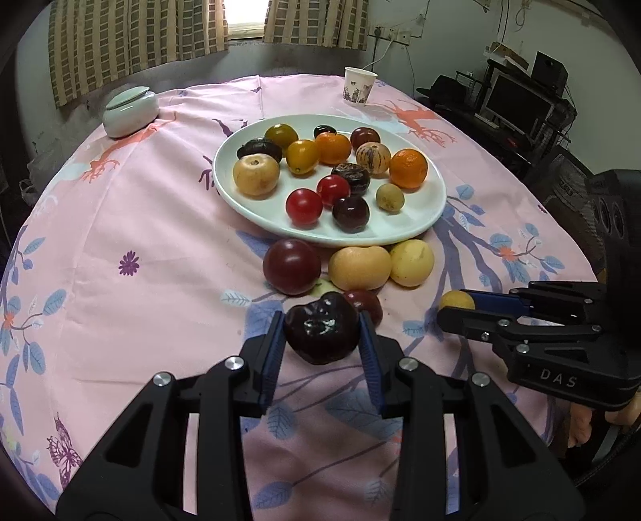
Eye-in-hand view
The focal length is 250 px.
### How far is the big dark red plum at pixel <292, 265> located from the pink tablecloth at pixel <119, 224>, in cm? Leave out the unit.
21.1

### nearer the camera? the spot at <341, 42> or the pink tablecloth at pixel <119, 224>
pink tablecloth at pixel <119, 224>

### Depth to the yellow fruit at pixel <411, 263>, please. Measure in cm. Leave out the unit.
17.5

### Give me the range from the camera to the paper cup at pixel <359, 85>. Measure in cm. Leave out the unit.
42.9

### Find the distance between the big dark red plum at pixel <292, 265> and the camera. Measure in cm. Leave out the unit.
15.9

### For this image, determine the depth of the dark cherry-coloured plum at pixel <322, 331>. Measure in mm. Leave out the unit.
105

